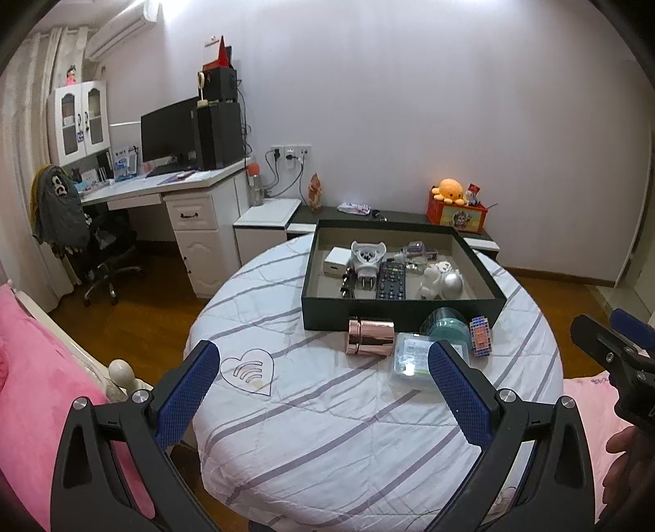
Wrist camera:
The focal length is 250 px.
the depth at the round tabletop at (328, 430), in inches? 8.2 in
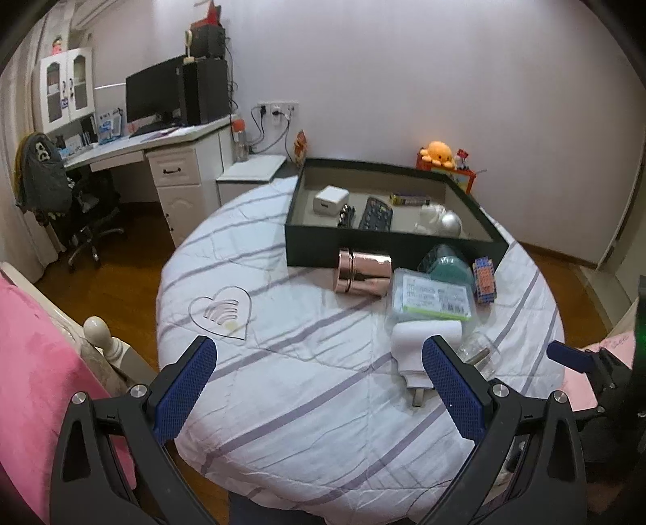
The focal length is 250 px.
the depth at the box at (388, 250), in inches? 10.3 in
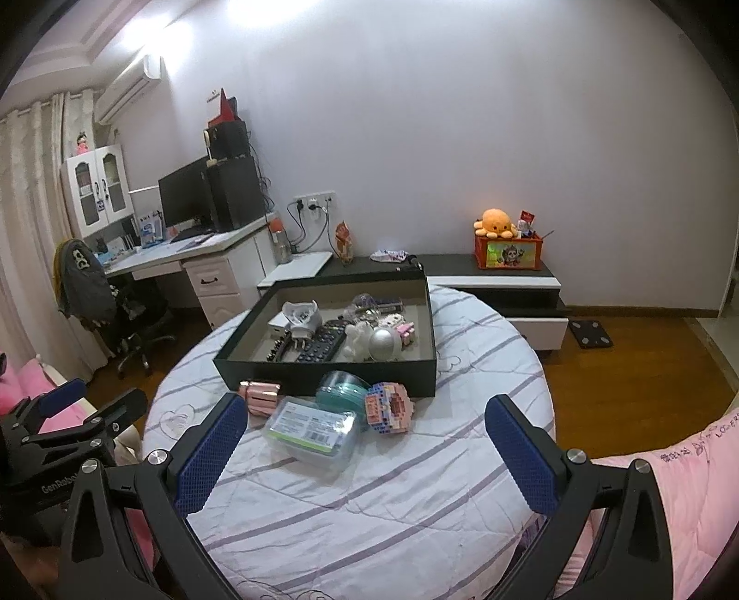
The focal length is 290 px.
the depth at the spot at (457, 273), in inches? 50.1 in
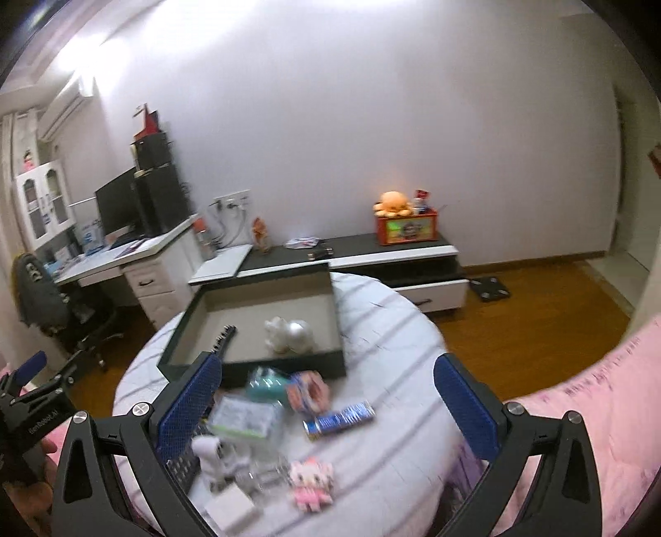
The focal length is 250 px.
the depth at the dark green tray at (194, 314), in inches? 17.8 in
